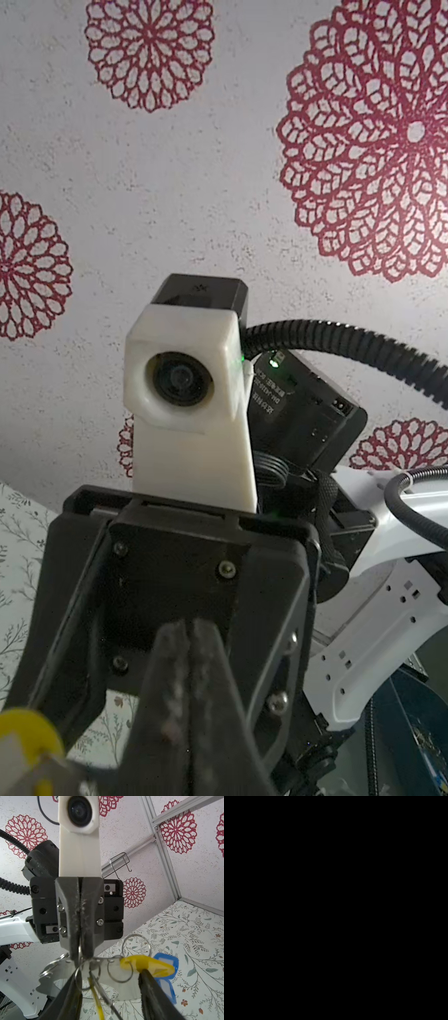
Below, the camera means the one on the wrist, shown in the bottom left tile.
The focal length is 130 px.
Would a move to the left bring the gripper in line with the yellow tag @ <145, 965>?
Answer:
No
